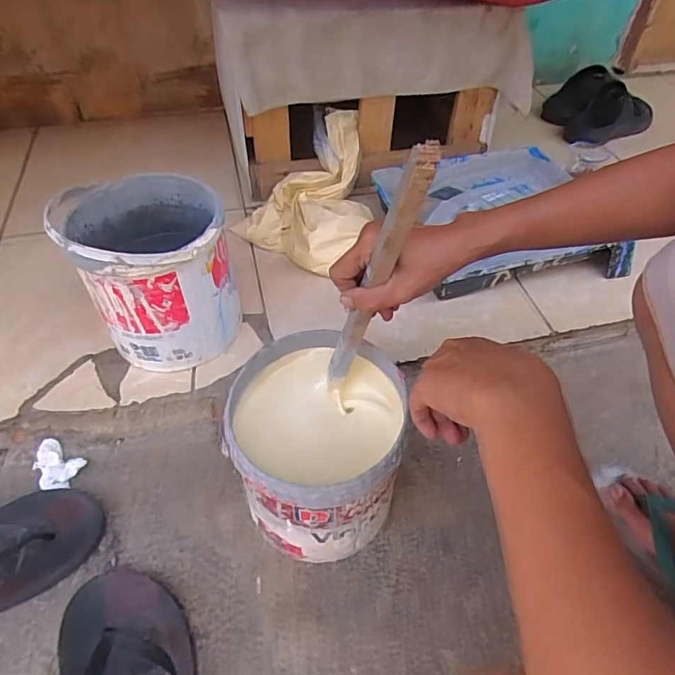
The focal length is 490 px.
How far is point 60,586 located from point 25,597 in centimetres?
3.2

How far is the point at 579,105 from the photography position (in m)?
1.152

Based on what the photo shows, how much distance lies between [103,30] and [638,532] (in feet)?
3.824

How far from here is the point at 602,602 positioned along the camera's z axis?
0.188 meters

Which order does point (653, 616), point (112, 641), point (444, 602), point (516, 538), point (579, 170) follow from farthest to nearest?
point (579, 170)
point (444, 602)
point (112, 641)
point (516, 538)
point (653, 616)

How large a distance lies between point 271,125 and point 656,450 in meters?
0.733

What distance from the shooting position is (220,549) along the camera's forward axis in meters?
0.560

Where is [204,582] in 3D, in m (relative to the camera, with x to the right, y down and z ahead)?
(-0.141, 0.260, 0.540)

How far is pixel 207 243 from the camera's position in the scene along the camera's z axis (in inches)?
21.22

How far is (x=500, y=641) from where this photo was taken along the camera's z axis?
0.504 m

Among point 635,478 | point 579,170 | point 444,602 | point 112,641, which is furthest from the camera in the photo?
point 579,170

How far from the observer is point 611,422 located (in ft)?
2.250

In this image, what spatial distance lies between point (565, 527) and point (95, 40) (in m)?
1.119

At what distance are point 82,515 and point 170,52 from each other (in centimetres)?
85.4

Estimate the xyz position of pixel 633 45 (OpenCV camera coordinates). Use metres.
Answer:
(0.877, -0.864, 1.394)

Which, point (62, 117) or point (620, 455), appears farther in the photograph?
point (62, 117)

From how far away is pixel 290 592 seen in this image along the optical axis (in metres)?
0.532

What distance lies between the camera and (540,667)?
0.185m

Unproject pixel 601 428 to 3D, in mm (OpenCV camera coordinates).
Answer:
(367, 126, 678)

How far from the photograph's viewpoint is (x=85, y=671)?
1.530 feet

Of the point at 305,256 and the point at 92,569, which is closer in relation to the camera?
the point at 92,569

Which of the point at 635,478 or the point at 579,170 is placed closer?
the point at 635,478

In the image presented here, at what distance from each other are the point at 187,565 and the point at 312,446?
0.198 m
